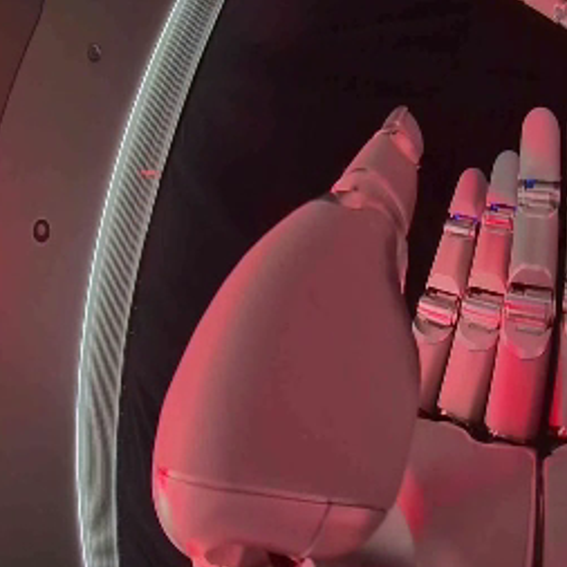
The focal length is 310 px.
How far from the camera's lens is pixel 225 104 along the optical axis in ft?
3.383

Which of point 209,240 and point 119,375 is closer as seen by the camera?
point 209,240

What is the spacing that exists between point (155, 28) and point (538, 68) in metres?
1.454

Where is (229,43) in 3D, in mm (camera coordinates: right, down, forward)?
(-260, -750, 1093)

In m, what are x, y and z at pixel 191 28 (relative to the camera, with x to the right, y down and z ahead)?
(-0.488, -0.911, 1.225)

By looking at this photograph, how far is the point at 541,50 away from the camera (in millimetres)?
391

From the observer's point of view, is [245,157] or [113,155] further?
[113,155]

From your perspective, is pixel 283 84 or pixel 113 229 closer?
pixel 283 84

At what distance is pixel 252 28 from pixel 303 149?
1.888 feet

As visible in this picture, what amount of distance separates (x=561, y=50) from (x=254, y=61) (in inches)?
36.51

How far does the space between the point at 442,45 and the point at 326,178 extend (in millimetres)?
381

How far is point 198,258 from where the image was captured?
1.004 metres

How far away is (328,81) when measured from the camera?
73.8 cm

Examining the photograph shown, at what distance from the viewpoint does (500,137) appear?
0.455m

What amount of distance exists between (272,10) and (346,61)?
0.461 m

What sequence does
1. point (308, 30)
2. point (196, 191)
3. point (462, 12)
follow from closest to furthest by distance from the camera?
point (462, 12), point (308, 30), point (196, 191)

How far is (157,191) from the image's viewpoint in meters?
1.270

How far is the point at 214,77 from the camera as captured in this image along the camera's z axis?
1.118 meters

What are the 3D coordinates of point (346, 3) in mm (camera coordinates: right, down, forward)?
(145, -654, 730)

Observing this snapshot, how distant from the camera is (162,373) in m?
1.080

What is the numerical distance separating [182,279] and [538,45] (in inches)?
45.21

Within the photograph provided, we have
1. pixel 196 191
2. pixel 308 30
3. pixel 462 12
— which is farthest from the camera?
pixel 196 191

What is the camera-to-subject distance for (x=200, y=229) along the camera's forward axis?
1.017 meters
